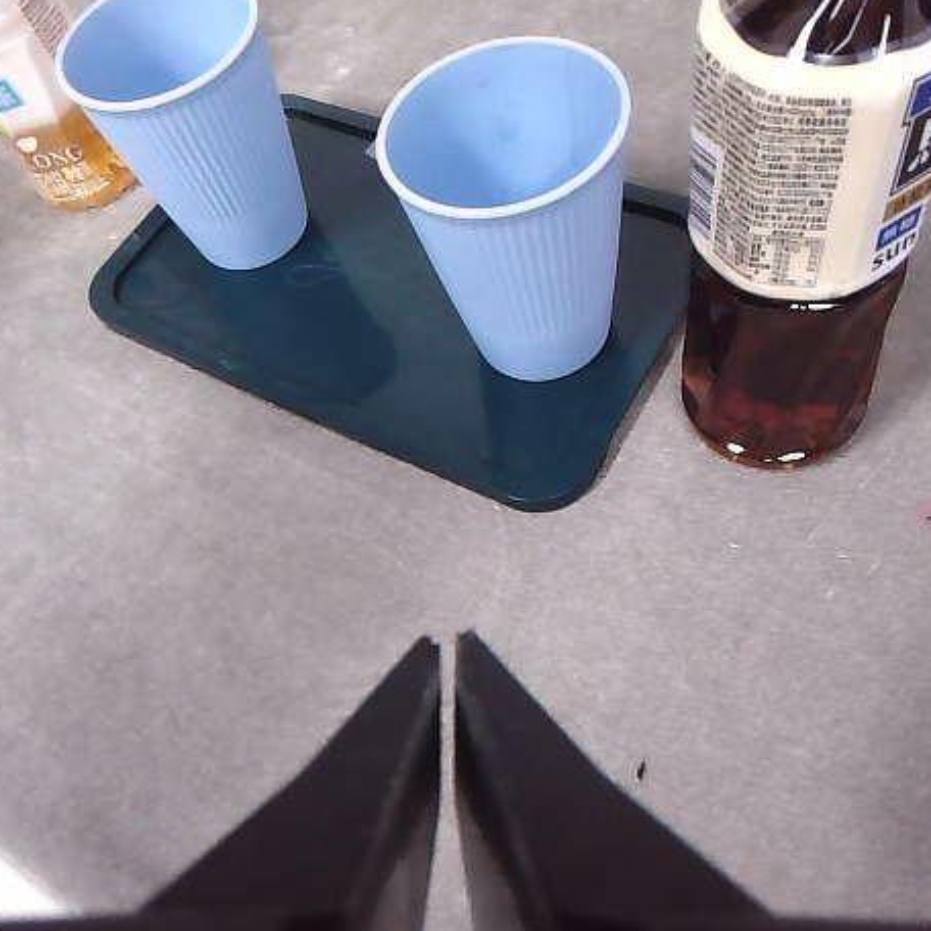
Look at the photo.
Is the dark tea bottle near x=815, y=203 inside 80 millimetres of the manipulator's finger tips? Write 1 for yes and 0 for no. 0
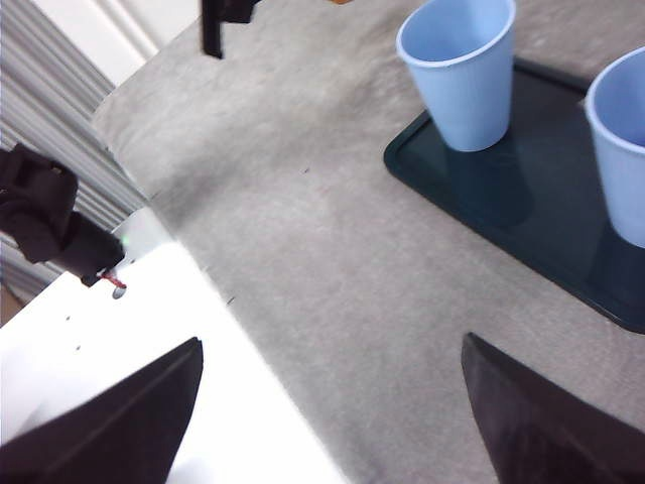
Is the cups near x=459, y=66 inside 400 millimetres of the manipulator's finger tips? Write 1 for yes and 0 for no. 1
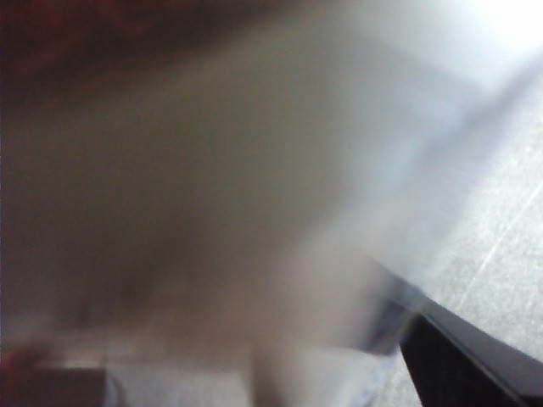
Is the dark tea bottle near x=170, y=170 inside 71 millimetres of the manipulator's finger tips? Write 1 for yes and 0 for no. 0
